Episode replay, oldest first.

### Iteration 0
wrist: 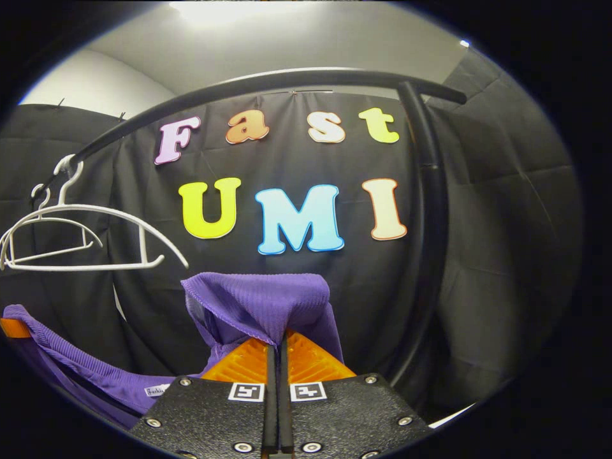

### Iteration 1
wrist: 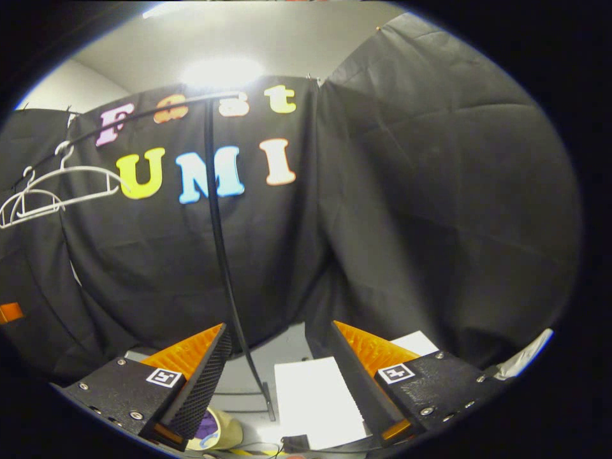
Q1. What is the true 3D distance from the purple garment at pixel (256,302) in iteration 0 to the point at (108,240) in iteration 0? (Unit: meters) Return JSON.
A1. {"value_m": 1.203}

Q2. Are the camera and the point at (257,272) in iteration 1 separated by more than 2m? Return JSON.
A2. {"value": false}

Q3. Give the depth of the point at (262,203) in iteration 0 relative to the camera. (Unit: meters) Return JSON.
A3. {"value_m": 0.857}

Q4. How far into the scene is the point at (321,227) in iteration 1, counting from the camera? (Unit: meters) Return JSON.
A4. {"value_m": 1.093}

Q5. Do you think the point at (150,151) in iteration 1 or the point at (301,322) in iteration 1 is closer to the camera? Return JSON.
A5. {"value": "point at (150,151) in iteration 1"}

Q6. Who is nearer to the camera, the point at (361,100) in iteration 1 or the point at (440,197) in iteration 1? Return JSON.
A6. {"value": "point at (440,197) in iteration 1"}

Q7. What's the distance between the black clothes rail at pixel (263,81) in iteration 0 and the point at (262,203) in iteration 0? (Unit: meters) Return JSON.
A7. {"value_m": 0.756}

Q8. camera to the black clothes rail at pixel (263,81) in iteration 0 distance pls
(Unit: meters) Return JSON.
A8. {"value_m": 0.118}

